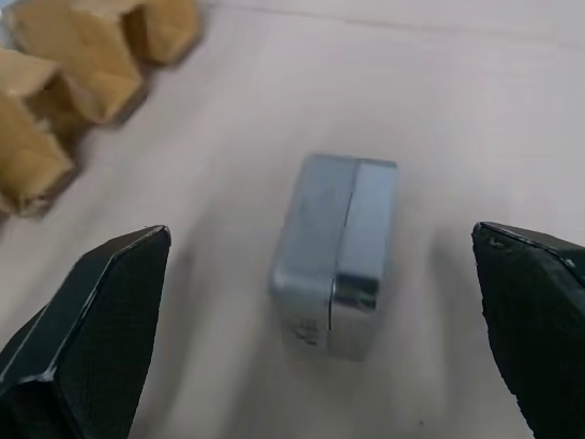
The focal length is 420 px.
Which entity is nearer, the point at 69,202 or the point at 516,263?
the point at 516,263

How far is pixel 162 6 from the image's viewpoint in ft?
0.583

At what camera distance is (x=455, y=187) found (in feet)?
0.464

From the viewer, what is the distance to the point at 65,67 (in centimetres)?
14.2

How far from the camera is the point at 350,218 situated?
0.095 m

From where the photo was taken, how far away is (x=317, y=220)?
0.096 m

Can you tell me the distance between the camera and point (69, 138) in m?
0.159

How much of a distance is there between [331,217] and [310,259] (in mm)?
12

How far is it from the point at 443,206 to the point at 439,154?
2.3cm

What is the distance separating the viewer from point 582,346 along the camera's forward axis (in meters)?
0.063

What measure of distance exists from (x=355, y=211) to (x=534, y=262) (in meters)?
0.036

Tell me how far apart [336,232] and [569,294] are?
43mm

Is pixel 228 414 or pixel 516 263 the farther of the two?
pixel 228 414

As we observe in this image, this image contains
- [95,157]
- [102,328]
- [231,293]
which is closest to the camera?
[102,328]

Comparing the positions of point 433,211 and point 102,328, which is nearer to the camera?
point 102,328

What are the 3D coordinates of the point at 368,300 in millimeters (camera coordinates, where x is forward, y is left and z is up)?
(87, -15, -16)

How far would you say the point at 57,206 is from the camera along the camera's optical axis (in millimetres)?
148

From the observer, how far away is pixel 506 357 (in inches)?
3.28

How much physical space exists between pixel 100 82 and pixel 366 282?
0.136m

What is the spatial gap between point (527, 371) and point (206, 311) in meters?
0.080

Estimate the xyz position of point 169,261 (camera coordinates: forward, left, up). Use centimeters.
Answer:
(13.1, 3.8, -1.3)

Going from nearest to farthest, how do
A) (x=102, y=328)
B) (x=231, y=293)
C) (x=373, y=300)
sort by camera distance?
(x=102, y=328)
(x=373, y=300)
(x=231, y=293)

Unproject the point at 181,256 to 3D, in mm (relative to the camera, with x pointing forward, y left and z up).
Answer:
(132, 34, -11)
